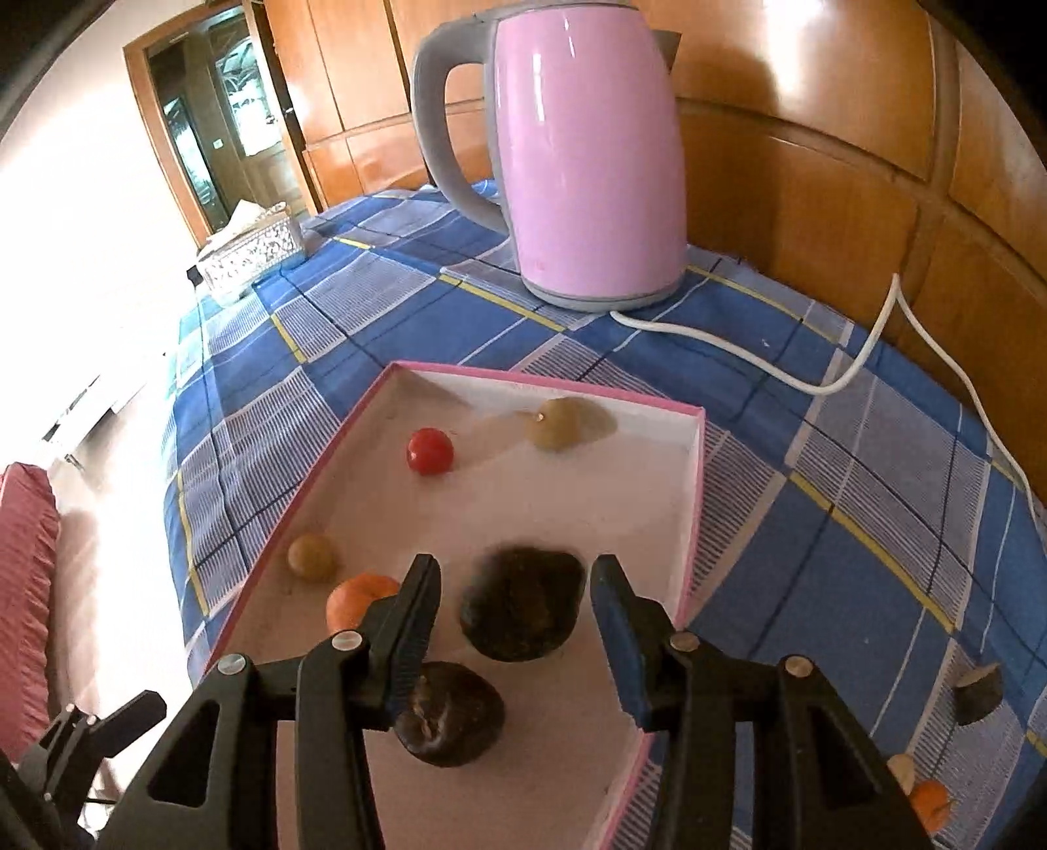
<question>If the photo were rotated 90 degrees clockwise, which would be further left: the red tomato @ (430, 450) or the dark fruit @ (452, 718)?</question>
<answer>the dark fruit</answer>
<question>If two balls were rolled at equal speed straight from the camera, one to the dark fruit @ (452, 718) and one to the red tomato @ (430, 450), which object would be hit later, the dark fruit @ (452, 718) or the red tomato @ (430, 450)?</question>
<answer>the red tomato</answer>
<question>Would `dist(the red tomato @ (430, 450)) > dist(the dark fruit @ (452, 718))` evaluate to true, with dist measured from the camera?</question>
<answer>yes</answer>
